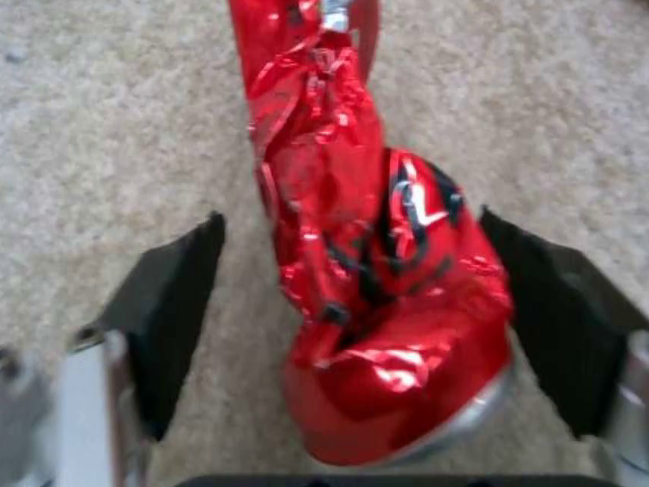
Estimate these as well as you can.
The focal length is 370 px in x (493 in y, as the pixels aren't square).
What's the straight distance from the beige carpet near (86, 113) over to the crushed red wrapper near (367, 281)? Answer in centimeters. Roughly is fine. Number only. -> 15
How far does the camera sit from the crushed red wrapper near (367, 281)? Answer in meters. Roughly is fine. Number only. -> 0.09
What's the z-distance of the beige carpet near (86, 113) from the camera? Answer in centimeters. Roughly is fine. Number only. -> 16
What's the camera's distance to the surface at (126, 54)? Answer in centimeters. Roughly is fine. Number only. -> 18
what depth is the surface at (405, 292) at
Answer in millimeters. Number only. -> 82
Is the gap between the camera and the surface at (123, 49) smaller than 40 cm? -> Yep
